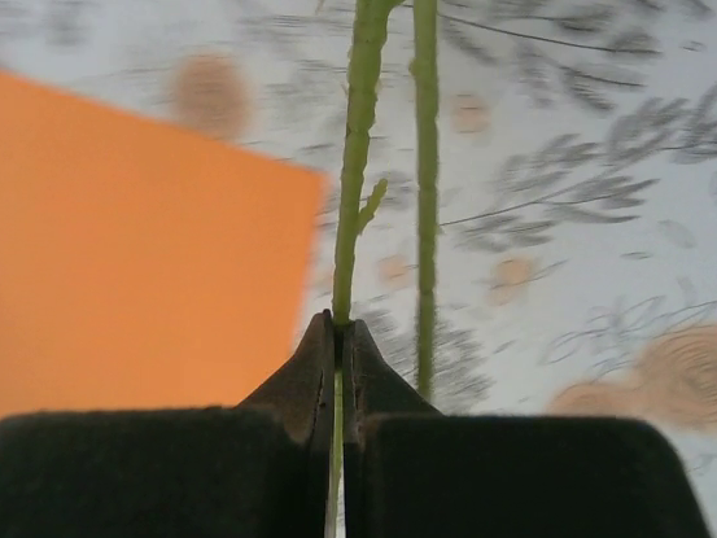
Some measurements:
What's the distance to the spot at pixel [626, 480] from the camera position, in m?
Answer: ~0.032 m.
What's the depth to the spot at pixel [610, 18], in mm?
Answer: ~155 mm.
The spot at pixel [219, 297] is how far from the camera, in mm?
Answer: ~248 mm.
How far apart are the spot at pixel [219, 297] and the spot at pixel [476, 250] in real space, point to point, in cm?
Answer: ~12.6 cm.
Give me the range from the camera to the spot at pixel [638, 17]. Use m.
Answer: ~0.153 m.
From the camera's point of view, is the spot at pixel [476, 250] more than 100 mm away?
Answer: Yes.
